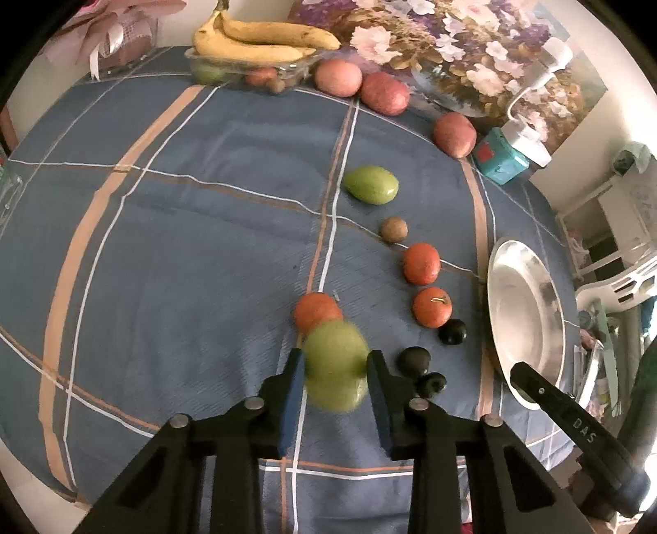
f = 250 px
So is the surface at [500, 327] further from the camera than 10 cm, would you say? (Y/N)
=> Y.
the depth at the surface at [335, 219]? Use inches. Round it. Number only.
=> 9
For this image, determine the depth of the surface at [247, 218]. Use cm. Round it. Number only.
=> 20
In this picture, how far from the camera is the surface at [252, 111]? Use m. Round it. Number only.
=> 0.24
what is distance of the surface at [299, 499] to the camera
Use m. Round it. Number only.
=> 0.14
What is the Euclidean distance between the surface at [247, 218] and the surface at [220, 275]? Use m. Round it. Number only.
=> 0.05
